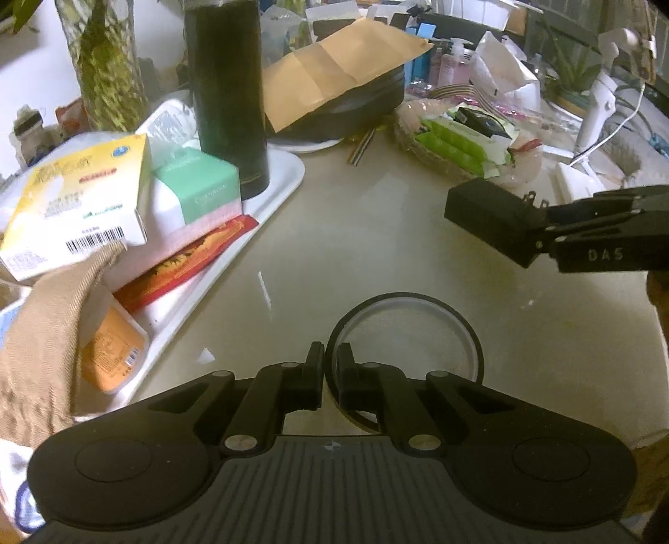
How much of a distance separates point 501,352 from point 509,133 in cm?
36.8

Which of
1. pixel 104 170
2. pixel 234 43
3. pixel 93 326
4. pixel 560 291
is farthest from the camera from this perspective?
pixel 560 291

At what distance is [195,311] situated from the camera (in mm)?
210

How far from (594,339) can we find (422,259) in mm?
179

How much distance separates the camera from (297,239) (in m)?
0.260

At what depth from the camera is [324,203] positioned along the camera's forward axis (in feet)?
0.966

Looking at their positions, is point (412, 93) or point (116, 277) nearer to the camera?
point (116, 277)

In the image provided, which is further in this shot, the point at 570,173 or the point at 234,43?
the point at 570,173

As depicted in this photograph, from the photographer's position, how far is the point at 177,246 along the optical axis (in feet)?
0.710

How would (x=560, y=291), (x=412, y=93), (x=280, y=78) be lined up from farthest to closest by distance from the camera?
(x=412, y=93)
(x=280, y=78)
(x=560, y=291)

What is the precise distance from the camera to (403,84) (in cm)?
38.6

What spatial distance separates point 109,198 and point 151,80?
52.9 cm

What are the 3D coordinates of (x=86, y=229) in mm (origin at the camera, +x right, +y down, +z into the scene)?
(-140, -28, 136)

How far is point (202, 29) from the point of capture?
16.4 cm

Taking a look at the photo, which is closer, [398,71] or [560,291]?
[560,291]

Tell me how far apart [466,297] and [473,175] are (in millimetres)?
166

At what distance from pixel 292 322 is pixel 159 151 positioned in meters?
0.187

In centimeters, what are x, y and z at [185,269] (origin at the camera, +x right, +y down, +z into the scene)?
(-11.1, -0.7, 21.8)

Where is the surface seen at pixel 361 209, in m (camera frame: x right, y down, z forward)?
(0.028, -0.065, 0.289)

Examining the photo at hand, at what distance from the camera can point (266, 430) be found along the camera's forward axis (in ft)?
0.211

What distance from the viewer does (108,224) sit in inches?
5.58

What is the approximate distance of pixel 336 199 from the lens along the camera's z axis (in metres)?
0.298

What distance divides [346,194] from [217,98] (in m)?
0.157
